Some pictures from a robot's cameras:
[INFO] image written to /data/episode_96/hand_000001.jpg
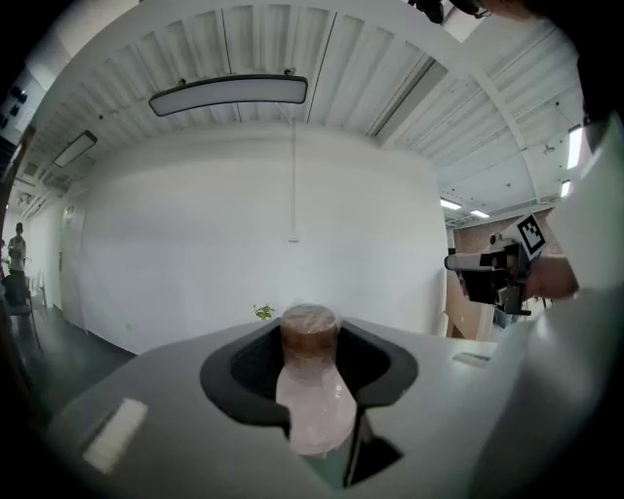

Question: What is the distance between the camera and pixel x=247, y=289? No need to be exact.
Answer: roughly 1.1 m

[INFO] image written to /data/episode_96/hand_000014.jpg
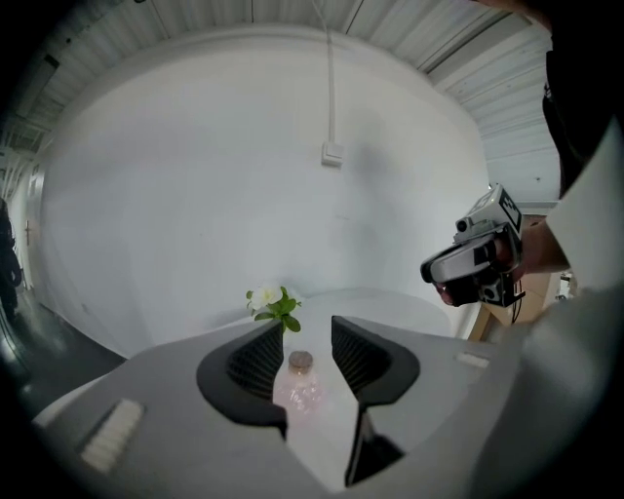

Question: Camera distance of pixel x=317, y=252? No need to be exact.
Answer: roughly 0.6 m

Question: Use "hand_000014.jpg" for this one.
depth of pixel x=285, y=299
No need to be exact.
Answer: roughly 0.3 m

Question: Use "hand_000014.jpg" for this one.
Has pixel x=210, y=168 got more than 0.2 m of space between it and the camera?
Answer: yes

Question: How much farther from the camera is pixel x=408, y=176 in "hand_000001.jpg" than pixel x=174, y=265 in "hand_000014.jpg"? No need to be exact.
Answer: 1.1 m

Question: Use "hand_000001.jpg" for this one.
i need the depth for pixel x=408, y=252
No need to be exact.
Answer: roughly 1.4 m

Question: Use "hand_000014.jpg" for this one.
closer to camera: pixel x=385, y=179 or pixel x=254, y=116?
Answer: pixel x=254, y=116

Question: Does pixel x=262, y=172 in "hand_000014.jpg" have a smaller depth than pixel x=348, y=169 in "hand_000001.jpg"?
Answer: yes

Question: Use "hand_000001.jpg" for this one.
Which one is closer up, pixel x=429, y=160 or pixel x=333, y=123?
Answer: pixel x=333, y=123

